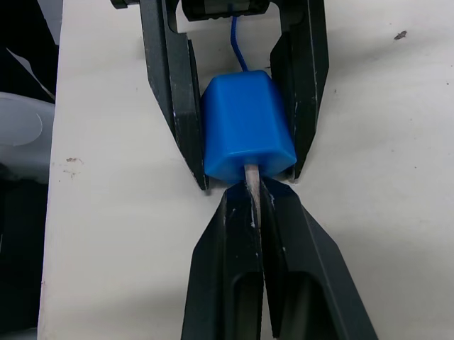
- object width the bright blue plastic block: 2.7 centimeters.
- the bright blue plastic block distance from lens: 8.6 centimeters.
